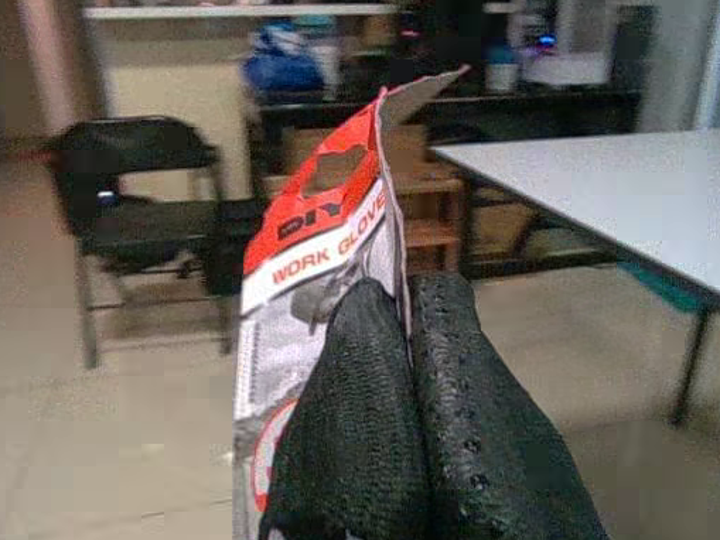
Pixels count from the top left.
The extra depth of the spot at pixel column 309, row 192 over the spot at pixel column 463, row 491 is 10.1 centimeters.
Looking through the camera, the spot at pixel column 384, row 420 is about 6.3 centimeters away.
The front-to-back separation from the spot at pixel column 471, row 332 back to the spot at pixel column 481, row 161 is 80.2 centimeters.
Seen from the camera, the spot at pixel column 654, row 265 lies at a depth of 55.6 centimeters.
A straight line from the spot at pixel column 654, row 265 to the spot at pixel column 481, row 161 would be 37.4 centimeters long.
